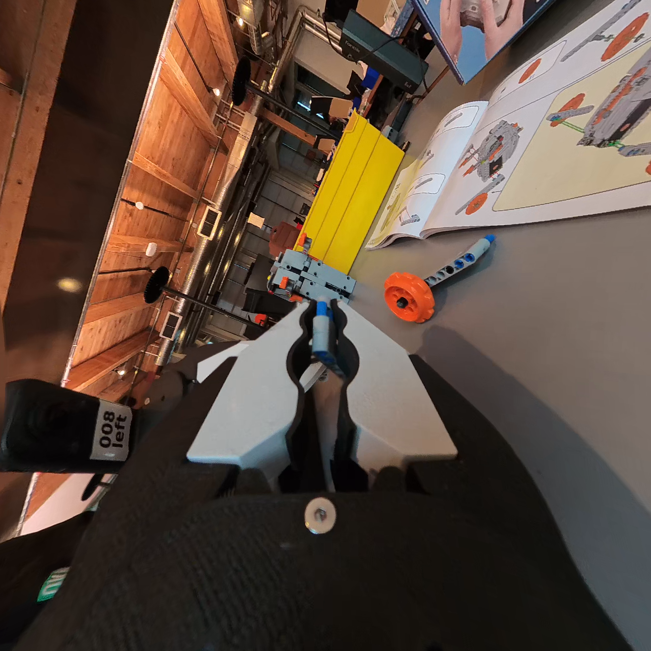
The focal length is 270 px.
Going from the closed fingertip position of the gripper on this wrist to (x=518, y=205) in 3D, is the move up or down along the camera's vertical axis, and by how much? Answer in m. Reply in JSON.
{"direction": "up", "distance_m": 0.052}

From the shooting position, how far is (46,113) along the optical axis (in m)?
2.199

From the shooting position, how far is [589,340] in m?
0.095

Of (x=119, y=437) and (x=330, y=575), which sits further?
(x=119, y=437)

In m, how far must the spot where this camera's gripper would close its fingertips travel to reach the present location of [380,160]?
0.388

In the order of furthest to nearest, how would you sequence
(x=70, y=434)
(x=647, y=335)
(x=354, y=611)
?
(x=70, y=434) → (x=647, y=335) → (x=354, y=611)

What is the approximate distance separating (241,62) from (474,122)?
335.7cm

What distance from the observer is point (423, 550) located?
0.150ft

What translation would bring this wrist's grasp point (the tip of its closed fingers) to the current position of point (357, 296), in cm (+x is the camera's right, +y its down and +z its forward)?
(4.5, -2.6, 22.3)

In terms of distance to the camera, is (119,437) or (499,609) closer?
(499,609)

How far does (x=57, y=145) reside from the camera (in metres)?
2.281

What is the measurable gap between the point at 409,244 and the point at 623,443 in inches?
9.21

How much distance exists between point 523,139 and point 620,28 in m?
0.052

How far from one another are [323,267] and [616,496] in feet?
1.190

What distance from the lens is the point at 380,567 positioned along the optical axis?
0.044m

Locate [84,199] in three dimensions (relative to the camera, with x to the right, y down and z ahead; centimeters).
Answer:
(-213.4, -112.1, 242.3)

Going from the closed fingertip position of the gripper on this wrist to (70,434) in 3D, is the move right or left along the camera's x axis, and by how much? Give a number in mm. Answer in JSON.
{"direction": "left", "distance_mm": 149}

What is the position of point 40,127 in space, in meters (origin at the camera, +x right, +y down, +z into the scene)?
(-2.313, -1.603, 2.217)

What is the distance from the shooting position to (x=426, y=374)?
0.087 metres

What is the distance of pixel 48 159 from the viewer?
2.294m

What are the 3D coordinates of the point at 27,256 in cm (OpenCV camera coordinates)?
(-268.0, -61.7, 245.5)

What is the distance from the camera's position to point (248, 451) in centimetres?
6.5

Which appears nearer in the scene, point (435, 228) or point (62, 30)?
point (435, 228)

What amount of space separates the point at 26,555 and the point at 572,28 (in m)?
0.625

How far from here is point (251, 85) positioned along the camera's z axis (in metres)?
2.727

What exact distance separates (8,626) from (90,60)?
3.503 m

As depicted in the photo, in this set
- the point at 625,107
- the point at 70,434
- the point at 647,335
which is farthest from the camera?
the point at 70,434
